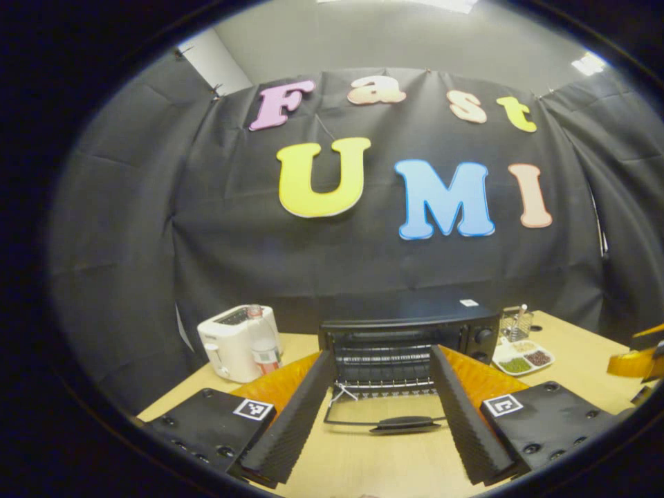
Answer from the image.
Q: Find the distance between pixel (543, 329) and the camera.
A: ~42.4 centimeters
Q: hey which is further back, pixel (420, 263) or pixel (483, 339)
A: Pixel (420, 263)
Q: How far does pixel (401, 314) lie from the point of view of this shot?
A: ~41.2 centimeters
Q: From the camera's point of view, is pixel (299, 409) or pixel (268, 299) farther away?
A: Pixel (268, 299)
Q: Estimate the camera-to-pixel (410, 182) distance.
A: ~70.9 centimeters
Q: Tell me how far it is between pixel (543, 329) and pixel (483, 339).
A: ~42.4 centimeters
